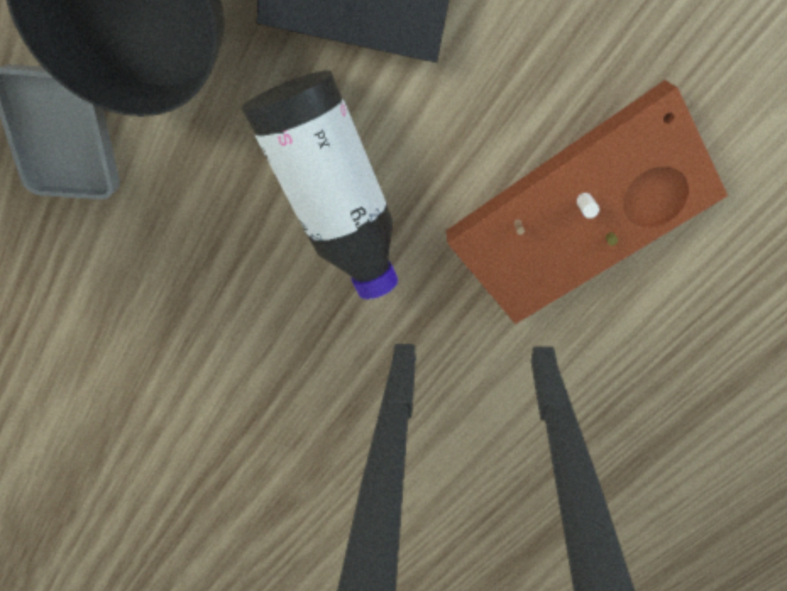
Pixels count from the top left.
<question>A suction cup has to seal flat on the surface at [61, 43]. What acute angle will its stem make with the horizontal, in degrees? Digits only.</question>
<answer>10</answer>
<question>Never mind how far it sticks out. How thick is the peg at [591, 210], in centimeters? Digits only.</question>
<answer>1.0</answer>
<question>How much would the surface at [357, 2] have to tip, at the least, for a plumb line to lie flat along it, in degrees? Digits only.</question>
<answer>90</answer>
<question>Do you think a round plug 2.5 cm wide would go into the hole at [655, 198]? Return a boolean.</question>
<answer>True</answer>
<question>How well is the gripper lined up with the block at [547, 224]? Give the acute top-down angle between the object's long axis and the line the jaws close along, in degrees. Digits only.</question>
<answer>37</answer>
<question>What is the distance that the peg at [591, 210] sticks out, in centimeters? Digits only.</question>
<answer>1.6</answer>
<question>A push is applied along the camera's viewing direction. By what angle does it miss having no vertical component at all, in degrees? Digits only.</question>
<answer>57</answer>
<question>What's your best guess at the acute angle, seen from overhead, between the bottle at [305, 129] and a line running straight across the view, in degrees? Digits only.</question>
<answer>69</answer>
